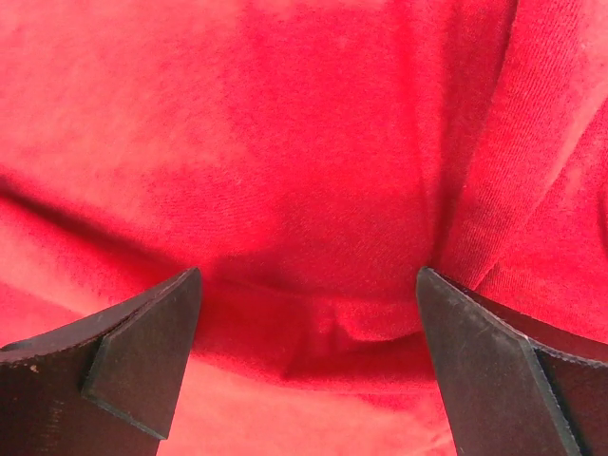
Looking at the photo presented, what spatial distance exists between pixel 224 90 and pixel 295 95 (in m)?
0.03

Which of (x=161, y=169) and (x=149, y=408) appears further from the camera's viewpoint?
(x=161, y=169)

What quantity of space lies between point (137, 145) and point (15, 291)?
103mm

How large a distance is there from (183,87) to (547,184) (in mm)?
131

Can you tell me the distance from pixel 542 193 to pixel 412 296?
0.211ft

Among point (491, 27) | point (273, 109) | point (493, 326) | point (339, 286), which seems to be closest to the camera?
point (493, 326)

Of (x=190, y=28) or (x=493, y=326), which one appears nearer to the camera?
(x=493, y=326)

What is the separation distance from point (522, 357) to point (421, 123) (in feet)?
0.28

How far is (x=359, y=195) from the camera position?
5.70 inches

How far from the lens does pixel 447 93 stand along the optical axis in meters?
0.13

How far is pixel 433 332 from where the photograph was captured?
130 mm

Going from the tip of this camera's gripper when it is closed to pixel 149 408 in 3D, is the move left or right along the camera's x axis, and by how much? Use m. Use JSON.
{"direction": "left", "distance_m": 0.043}

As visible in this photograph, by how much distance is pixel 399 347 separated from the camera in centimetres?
16.6

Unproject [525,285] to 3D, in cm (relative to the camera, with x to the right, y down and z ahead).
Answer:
(8.5, 2.1, 14.7)

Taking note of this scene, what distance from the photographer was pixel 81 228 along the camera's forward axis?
166 mm

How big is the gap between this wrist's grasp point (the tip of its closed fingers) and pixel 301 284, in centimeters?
1.7

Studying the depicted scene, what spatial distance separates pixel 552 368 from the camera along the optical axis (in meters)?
0.07

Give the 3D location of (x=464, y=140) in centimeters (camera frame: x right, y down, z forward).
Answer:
(5.4, -3.3, 13.2)

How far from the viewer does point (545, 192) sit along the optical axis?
0.13 meters

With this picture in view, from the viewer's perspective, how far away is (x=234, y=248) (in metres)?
0.16

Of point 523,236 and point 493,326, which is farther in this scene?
point 523,236

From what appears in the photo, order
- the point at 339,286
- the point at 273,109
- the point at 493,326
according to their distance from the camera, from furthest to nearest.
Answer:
the point at 339,286
the point at 273,109
the point at 493,326

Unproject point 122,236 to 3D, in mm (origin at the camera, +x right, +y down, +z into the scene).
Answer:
(-84, 1, 165)

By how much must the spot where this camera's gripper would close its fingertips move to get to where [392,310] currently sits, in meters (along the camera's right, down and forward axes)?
(0.037, 0.016, 0.016)

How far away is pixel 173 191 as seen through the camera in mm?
153

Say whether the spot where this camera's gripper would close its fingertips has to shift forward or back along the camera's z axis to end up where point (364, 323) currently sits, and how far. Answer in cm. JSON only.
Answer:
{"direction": "forward", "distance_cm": 2.0}

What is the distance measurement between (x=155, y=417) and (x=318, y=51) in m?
0.12
